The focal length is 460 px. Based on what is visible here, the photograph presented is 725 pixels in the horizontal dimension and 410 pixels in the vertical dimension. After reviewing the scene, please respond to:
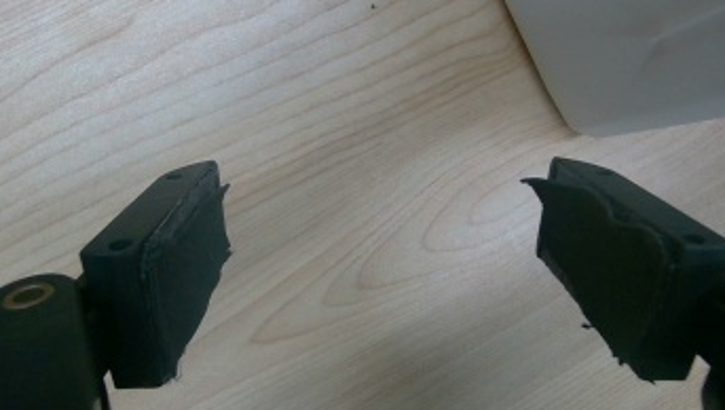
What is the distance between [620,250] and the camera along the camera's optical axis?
0.266 ft

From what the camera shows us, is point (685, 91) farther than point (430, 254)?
No

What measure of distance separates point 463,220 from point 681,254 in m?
0.120

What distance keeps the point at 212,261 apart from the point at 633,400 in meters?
0.195

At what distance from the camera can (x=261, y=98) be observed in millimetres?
178

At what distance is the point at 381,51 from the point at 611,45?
82mm

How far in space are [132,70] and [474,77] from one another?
0.134 metres

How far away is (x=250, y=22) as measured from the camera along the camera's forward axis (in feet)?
0.580

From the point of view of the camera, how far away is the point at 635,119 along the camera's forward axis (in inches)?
6.02

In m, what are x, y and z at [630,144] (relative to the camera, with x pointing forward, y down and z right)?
(0.198, -0.026, 0.115)

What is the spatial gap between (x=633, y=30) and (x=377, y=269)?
0.385 ft

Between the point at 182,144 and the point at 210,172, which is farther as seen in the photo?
the point at 182,144

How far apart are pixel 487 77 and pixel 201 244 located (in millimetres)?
142

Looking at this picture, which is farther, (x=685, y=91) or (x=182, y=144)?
(x=182, y=144)

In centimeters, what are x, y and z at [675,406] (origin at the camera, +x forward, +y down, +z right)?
(20.3, 8.9, 13.7)

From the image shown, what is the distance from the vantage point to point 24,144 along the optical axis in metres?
0.167

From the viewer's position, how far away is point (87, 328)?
0.065 m

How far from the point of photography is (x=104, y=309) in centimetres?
7.3

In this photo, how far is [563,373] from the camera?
19.6 cm

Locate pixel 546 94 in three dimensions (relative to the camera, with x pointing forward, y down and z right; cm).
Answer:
(19.3, -4.7, 7.7)

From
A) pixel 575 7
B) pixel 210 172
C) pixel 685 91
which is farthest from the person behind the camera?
pixel 575 7

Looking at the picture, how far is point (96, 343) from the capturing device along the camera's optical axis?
2.70 inches

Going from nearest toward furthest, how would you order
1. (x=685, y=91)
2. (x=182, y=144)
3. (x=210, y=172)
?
(x=210, y=172)
(x=685, y=91)
(x=182, y=144)
